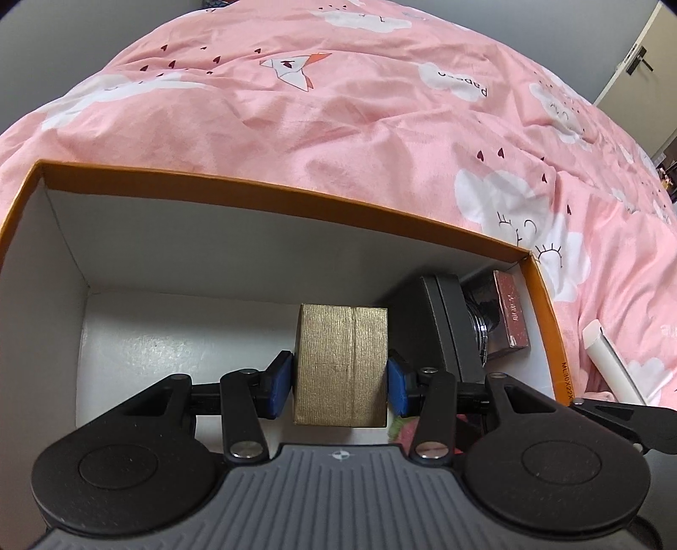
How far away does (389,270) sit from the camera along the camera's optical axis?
0.200m

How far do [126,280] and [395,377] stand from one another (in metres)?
0.166

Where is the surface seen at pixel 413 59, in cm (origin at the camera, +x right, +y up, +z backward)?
(13.9, 42.4, -47.9)

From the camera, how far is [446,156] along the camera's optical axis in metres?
0.306

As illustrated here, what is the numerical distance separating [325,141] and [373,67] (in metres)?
0.231

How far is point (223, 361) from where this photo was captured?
186 millimetres

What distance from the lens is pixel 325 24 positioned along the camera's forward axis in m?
0.470

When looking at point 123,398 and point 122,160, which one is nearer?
point 123,398

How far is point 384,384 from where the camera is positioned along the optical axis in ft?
0.437

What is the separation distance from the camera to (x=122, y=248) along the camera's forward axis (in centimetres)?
13.7

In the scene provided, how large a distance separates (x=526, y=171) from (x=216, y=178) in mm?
382

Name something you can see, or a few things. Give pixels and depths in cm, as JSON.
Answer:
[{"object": "orange-rimmed white storage box", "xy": [253, 186], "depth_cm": 11.9}, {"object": "gold box", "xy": [340, 360], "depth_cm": 13.5}, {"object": "duvet", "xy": [338, 105], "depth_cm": 30.5}]

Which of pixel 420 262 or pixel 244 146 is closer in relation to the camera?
pixel 420 262

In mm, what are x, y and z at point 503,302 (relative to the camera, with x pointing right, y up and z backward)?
(114, -14, -199)

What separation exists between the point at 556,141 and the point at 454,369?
0.591 metres

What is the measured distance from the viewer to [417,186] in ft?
0.988

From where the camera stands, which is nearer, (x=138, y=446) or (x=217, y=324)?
(x=138, y=446)

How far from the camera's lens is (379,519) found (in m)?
0.043
